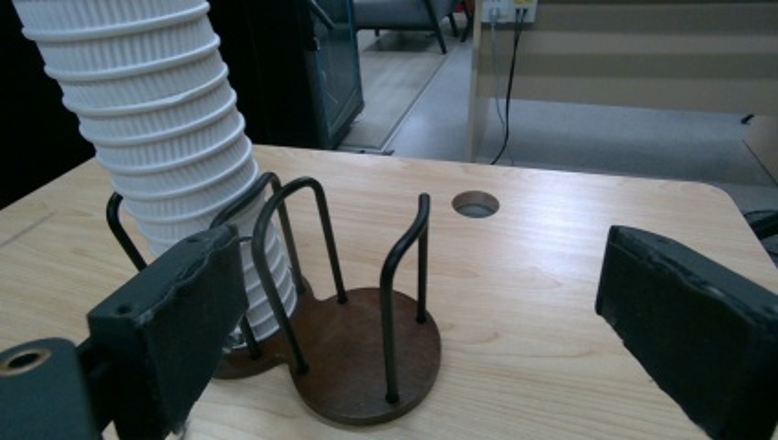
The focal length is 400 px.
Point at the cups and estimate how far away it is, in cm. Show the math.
Pixel: (156, 120)
Edges: (79, 131), (218, 53)
Size in pixels = √((218 - 79)² + (131 - 53)²) = 159 px
Physical size ≈ 7.8 cm
Depth = focal length × physical size / size in pixels = 400 × 7.8 / 159 = 19.6 cm
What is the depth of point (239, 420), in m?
0.255
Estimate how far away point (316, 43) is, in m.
1.482
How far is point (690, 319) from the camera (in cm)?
6.8
